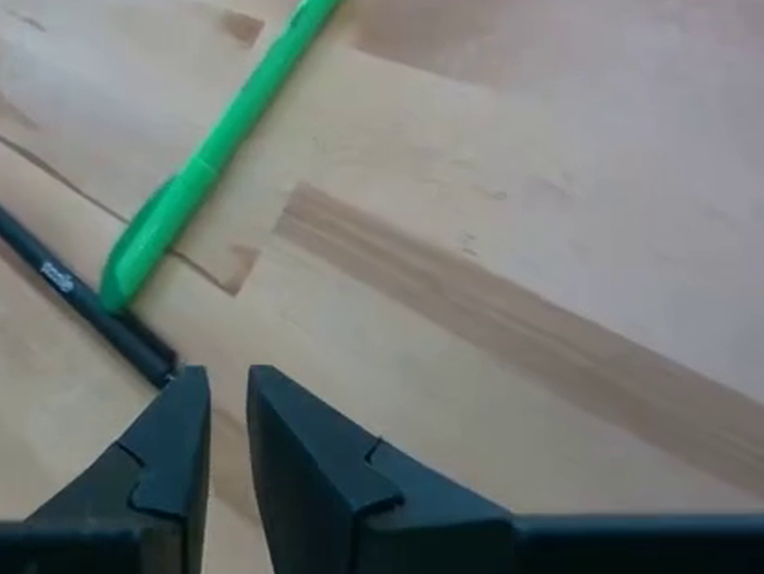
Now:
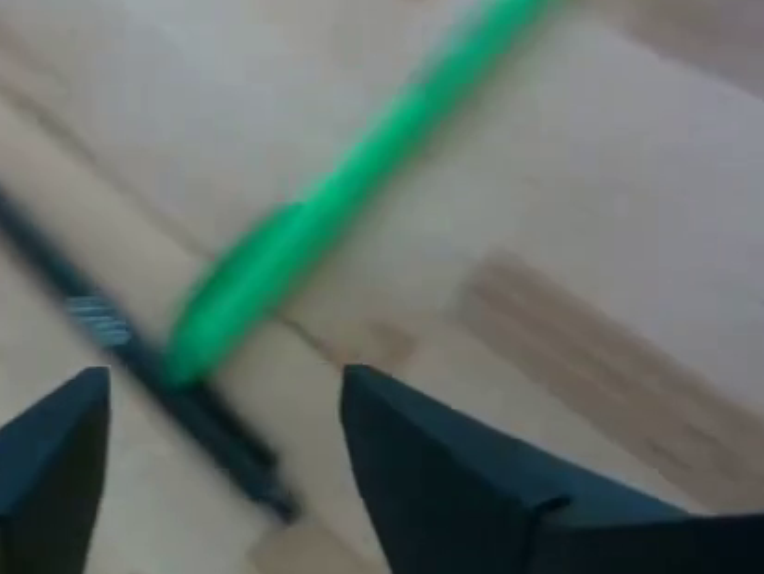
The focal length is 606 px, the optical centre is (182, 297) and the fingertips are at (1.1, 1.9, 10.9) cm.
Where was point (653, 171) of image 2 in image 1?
[383, 121]
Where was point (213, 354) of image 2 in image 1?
[131, 286]
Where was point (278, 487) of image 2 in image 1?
[174, 375]
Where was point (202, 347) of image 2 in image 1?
[123, 282]
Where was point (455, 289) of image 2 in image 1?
[278, 214]
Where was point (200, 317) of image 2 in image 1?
[121, 262]
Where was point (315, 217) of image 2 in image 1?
[186, 179]
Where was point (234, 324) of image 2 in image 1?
[143, 263]
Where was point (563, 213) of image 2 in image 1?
[335, 155]
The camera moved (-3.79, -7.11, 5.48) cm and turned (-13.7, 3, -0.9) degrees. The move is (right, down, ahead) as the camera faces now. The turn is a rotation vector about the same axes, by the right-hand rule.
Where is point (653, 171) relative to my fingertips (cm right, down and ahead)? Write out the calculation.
Match in image 1: (383, 121)
Lens distortion: small
With the camera's turn undone = (383, 121) rotated by (13.7, -3, 0.9) degrees = (372, -43)
Disparity in x = 372 - 653 = -281 px
Pixels from centre = 372 - 182 = 190 px
Depth = (focal length * move right - pixels from centre * move ahead) / disparity = (606 * (-3.79) - 190 * 5.48) / (-281) = (-2296.74 - 1041.2) / (-281) = -3337.94 / (-281) = 11.9 cm
Right of the camera ≈ 9.4 cm
Down from the camera ≈ -2.5 cm
From the fingertips = (right, down, depth) - fingertips = (9.4, -2.5, 11.9) - (1.1, 1.9, 10.9) = (8.3, -4.4, 1.0) cm
Between the fingers? no
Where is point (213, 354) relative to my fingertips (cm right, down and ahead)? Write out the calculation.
Match in image 1: (131, 286)
Lens distortion: small
With the camera's turn undone = (131, 286) rotated by (13.7, -3, 0.9) degrees = (98, 136)
Disparity in y = 136 - 354 = -218 px
Pixels from centre = 136 - 297 = -161 px
Depth = (focal length * move down - pixels from centre * move ahead) / disparity = (606 * (-7.11) - (-161) * 5.48) / (-218) = (-4308.66 - (-882.28)) / (-218) = -3426.38 / (-218) = 15.7 cm
Right of the camera = (x - centre x) * depth / focal length = (213 - 182) * 15.7 / 606 = 0.8 cm
Down from the camera = (y - centre y) * depth / focal length = (354 - 297) * 15.7 / 606 = 1.5 cm
From the fingertips = (right, down, depth) - fingertips = (0.8, 1.5, 15.7) - (1.1, 1.9, 10.9) = (-0.3, -0.4, 4.8) cm
Between the fingers? no
